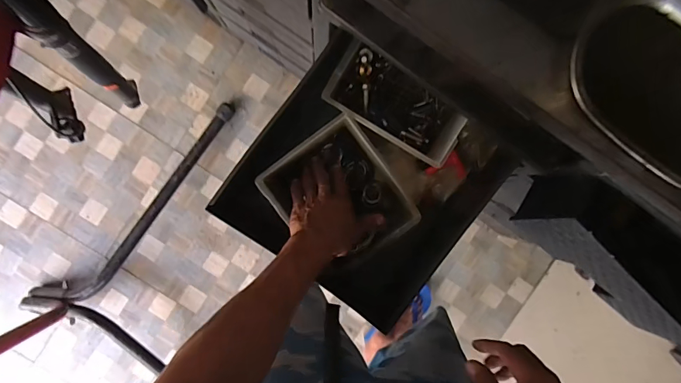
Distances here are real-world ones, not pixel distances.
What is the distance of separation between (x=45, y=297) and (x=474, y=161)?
1.250 meters

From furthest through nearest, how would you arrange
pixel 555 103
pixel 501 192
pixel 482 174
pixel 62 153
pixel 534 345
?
1. pixel 534 345
2. pixel 62 153
3. pixel 501 192
4. pixel 482 174
5. pixel 555 103

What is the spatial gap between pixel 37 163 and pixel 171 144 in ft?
1.280

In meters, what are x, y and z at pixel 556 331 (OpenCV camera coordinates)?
(0.700, 0.452, 1.295)

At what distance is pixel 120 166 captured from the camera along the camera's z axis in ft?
3.977

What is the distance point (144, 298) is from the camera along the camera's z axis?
4.072 ft

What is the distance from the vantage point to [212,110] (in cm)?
120.3

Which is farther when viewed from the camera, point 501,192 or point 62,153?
point 62,153

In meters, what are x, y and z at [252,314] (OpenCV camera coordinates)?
(-0.086, 0.121, 0.392)

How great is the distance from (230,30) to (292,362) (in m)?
0.983

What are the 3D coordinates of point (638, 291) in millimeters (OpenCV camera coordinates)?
(408, 137, 548)

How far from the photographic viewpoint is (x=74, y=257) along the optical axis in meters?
1.217

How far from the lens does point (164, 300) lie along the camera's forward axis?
1.245 meters

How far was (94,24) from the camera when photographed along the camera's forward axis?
1.166m

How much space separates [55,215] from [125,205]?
7.81 inches

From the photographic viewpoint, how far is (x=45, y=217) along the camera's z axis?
1190mm

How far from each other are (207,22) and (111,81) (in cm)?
56.7

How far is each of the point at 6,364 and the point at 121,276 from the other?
0.401 metres

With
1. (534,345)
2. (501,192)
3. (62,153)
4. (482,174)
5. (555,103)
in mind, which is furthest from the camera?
(534,345)

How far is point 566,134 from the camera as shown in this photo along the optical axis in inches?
15.78

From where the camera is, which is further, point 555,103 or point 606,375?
point 606,375

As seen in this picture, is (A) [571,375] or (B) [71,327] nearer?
(B) [71,327]

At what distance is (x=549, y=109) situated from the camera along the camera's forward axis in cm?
40.0
